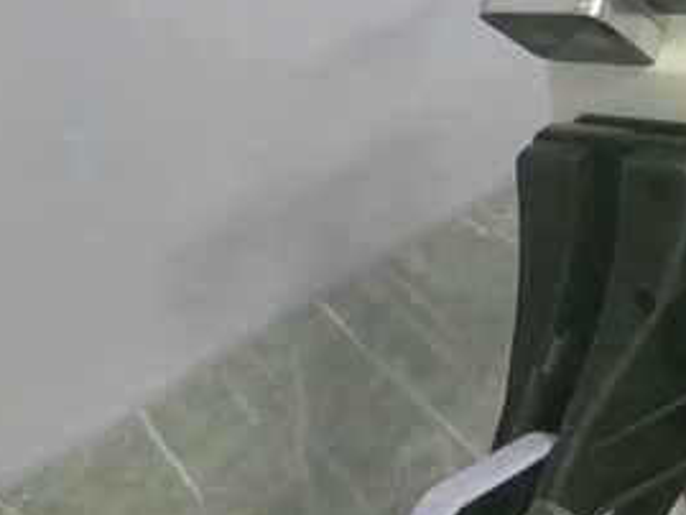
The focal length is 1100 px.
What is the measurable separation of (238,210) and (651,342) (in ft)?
0.849

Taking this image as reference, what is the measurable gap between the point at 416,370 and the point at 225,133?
18.7cm

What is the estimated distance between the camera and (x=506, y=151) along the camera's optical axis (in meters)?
0.791

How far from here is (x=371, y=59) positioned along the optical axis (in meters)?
0.582

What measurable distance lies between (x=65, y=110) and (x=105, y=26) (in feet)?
0.112

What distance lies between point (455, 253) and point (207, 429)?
0.820 ft

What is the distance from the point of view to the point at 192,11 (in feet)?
1.467

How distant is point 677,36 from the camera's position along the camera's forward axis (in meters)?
0.328

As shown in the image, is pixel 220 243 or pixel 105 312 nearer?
pixel 105 312

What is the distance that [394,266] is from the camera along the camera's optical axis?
2.297ft

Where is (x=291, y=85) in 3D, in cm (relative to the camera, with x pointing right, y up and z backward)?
(-2.5, 8.0, -53.4)

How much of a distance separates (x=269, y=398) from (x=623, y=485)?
0.259 m

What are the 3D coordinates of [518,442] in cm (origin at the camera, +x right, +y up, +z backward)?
(5.1, -5.5, -32.5)

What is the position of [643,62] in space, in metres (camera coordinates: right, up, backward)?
(0.085, 0.054, -0.332)

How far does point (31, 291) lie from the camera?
44.3 cm

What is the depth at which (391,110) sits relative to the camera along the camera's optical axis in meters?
0.628

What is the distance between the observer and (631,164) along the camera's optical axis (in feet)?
1.058

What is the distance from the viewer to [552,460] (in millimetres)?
322

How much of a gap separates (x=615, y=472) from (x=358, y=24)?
29.1cm
